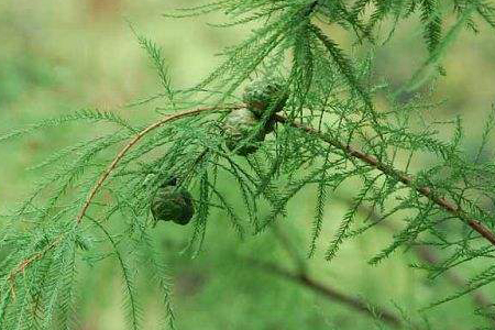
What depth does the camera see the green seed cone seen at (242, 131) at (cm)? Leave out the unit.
74
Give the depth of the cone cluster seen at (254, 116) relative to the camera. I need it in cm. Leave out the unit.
75
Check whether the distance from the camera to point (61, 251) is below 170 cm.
Yes
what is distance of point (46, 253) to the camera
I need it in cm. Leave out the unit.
71
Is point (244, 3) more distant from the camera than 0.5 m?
Yes
